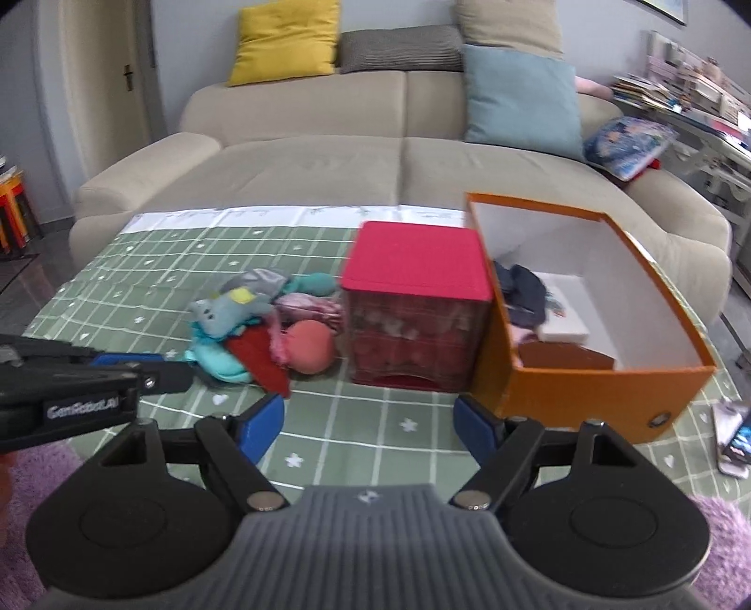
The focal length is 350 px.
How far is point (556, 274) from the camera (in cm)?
47.0
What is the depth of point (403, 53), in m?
1.039
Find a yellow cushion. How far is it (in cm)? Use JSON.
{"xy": [286, 42], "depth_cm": 103.8}
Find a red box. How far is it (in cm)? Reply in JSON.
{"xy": [416, 277], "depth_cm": 27.2}
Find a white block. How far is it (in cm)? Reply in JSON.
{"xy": [563, 323], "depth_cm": 36.3}
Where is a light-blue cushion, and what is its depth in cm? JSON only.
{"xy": [521, 98], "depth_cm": 94.0}
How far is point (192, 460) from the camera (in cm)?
7.9
